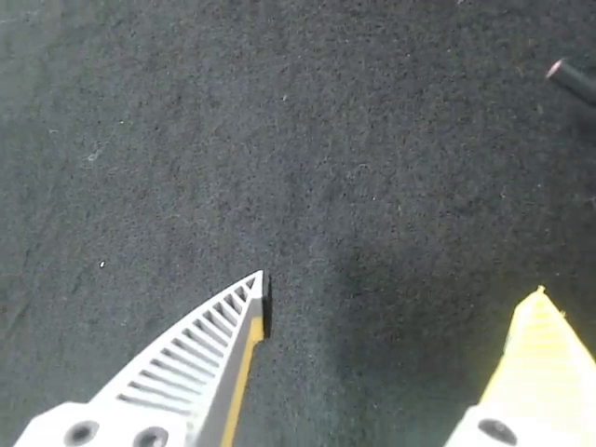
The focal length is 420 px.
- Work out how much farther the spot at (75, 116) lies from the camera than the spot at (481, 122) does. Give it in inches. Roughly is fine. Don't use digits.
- Two inches
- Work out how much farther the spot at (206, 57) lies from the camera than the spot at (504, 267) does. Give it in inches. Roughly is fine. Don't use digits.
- Two inches
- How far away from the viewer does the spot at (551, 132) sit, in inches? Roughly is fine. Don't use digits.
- Five inches
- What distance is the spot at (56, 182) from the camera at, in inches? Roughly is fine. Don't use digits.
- Eight inches
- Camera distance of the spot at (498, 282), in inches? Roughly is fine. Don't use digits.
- Five inches
